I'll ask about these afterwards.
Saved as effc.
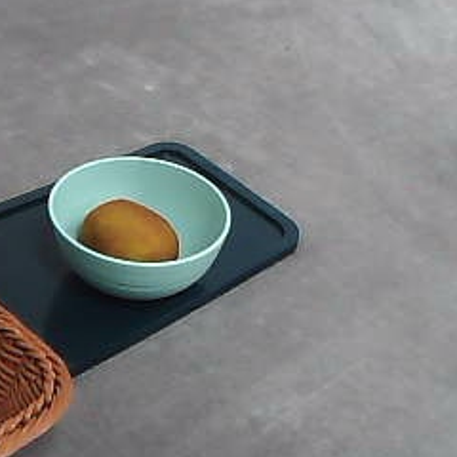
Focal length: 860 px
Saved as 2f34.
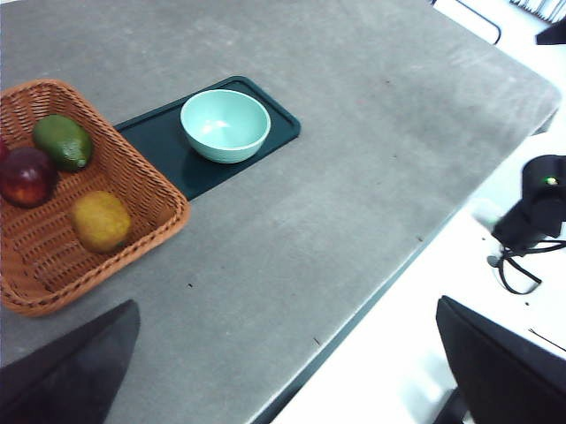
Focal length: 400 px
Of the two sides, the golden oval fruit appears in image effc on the left.
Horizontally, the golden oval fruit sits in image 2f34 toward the left.
